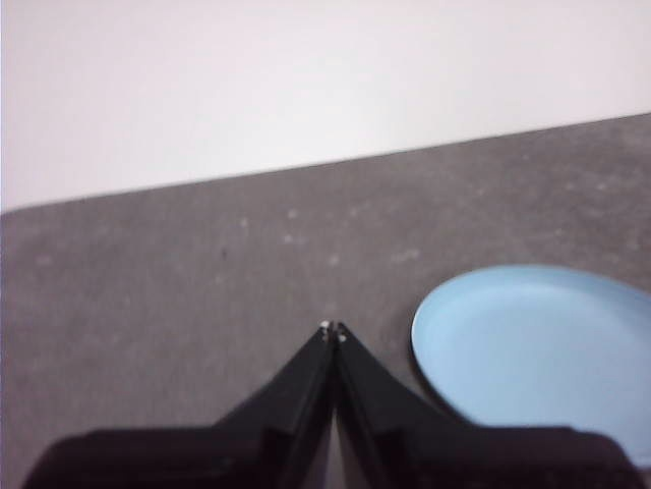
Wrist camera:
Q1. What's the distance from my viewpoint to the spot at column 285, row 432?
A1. Approximately 7.1 cm.

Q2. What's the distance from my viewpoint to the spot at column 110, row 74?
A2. Approximately 65.9 cm.

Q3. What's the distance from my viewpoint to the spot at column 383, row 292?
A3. Approximately 43.8 cm.

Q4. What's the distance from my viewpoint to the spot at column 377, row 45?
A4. Approximately 73.6 cm.

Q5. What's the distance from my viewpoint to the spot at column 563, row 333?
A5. Approximately 36.2 cm.

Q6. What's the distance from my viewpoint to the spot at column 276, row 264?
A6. Approximately 49.9 cm.

